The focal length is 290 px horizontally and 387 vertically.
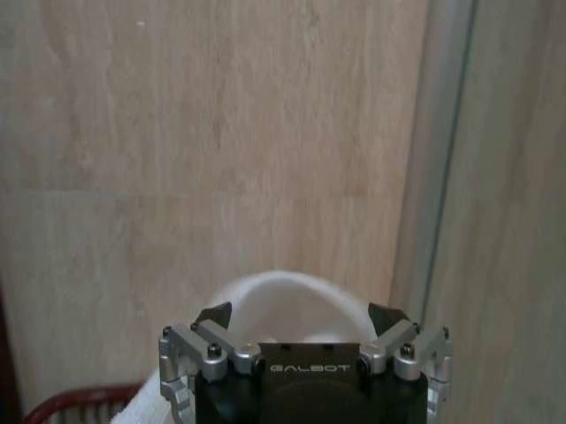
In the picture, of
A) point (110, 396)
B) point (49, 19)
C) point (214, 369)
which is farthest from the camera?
point (110, 396)

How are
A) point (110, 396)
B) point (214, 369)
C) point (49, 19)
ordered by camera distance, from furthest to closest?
point (110, 396) → point (49, 19) → point (214, 369)

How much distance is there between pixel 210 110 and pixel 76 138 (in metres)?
0.149

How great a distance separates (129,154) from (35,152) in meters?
0.096

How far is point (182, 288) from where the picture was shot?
1.227 ft

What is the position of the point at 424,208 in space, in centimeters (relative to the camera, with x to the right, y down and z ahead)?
(17.8, -0.7, 36.7)

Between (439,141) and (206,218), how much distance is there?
0.975ft

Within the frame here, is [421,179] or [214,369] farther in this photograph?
[421,179]

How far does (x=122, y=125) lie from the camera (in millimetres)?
321

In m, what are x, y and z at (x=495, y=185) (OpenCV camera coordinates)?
(0.302, -0.033, 0.410)

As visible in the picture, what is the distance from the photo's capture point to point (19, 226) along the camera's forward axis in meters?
0.326

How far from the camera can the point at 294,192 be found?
0.374 metres

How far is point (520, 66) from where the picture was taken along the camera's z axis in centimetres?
37.9

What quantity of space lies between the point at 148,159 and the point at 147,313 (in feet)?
0.500

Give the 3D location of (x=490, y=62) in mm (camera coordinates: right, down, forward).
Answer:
(264, -150, 369)

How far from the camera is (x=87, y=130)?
31.6 cm

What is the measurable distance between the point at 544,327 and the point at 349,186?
37.8 centimetres

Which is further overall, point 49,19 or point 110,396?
point 110,396

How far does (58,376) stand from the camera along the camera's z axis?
1.222ft

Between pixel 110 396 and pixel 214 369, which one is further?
pixel 110 396

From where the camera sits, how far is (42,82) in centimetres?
29.9

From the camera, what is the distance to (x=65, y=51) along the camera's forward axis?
11.68 inches

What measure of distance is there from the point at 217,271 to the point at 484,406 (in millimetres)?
471
